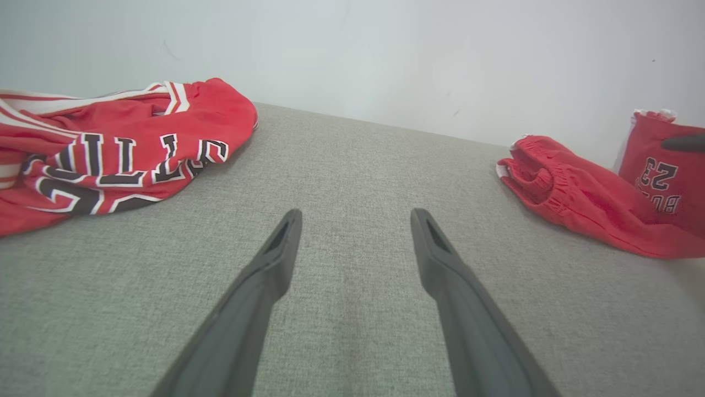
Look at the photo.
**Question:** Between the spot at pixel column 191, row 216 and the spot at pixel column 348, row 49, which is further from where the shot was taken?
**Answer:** the spot at pixel column 348, row 49

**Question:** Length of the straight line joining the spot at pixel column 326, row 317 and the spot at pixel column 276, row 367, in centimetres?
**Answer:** about 3.8 cm

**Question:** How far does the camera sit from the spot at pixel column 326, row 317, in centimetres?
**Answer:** about 16.1 cm

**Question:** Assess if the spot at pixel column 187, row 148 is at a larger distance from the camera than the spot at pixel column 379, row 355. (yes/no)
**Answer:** yes

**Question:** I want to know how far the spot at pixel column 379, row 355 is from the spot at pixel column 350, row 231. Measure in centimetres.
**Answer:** about 9.1 cm

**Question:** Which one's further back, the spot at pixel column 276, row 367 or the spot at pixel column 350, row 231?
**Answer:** the spot at pixel column 350, row 231

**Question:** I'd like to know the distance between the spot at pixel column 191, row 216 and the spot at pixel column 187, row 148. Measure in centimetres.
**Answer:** about 5.5 cm

